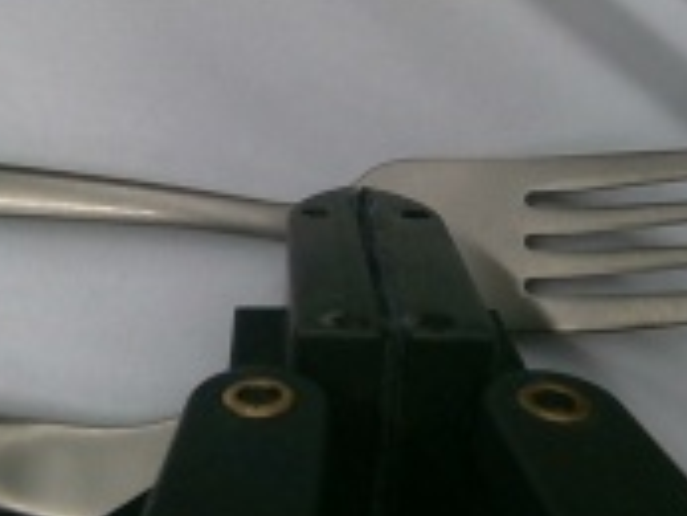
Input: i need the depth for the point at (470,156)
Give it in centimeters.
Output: The depth is 11.9 centimetres.
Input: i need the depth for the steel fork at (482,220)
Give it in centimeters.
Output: The depth is 11.6 centimetres.
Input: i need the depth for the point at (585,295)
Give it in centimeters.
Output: The depth is 11.4 centimetres.
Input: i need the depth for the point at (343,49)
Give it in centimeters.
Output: The depth is 12.1 centimetres.
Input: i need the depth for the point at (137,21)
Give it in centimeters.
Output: The depth is 11.9 centimetres.
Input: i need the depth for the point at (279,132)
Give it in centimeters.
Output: The depth is 11.7 centimetres.
